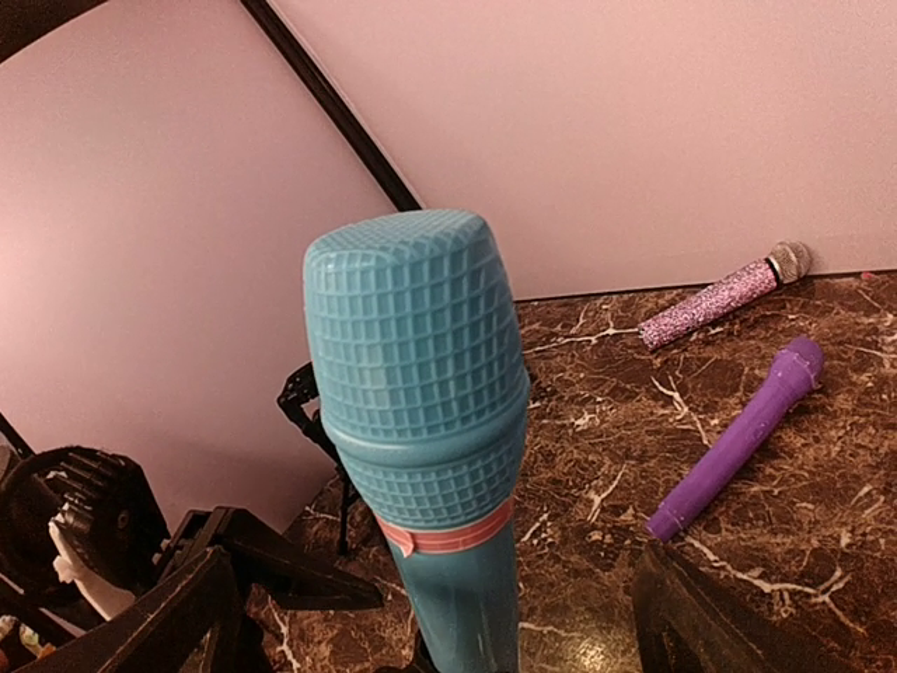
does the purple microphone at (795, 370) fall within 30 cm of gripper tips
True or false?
false

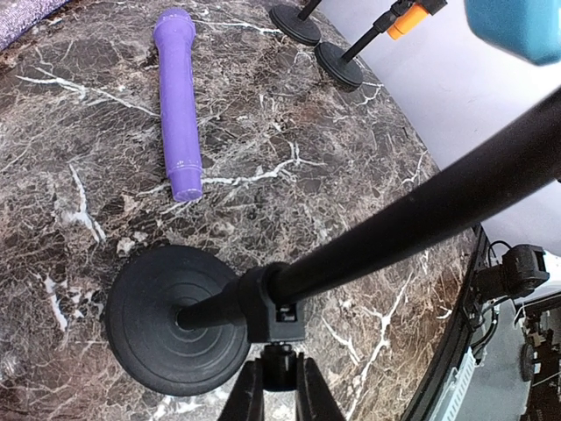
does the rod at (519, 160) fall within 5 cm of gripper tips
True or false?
false

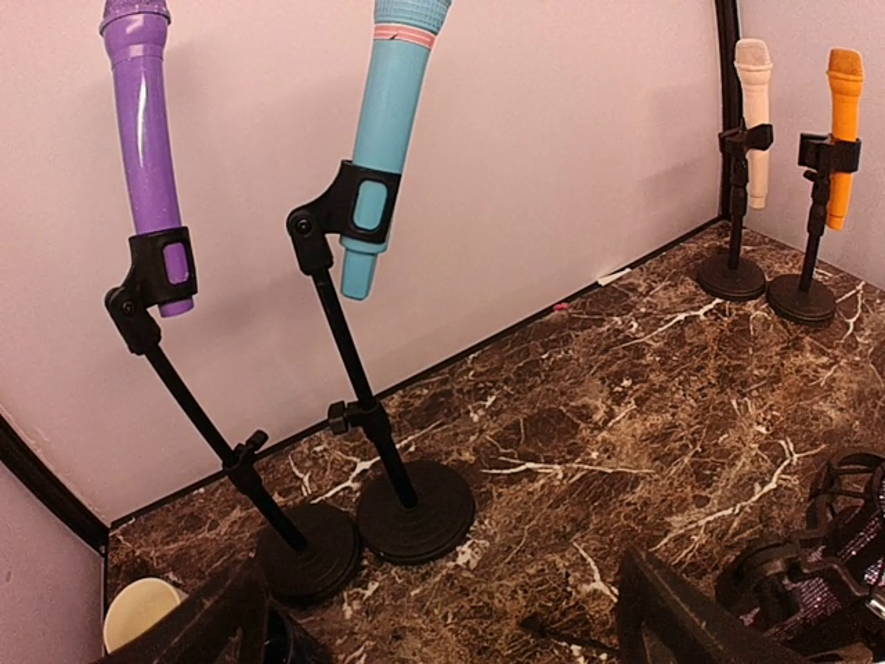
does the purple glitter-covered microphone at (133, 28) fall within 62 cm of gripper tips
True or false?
true

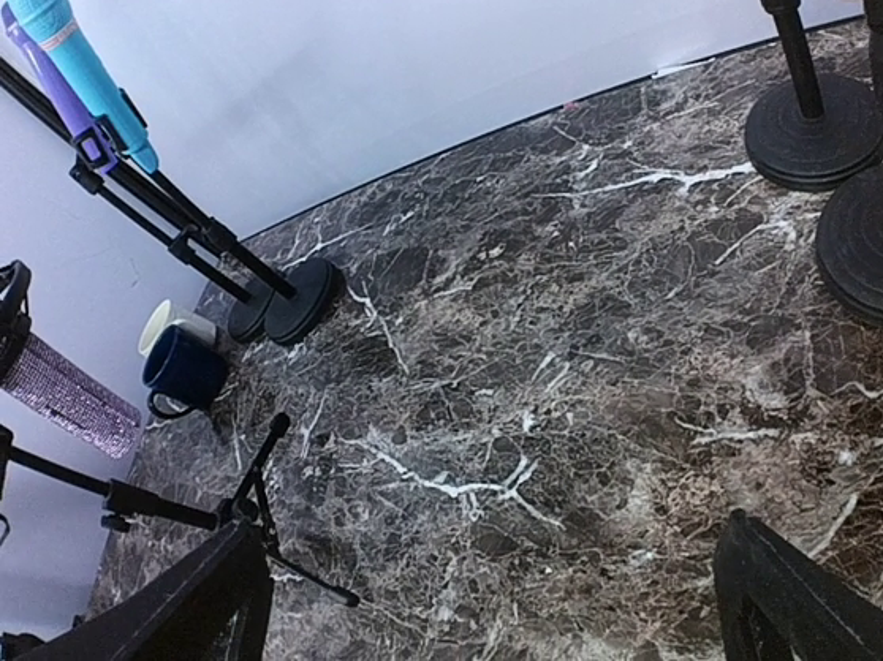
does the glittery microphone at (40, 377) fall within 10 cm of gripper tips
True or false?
false

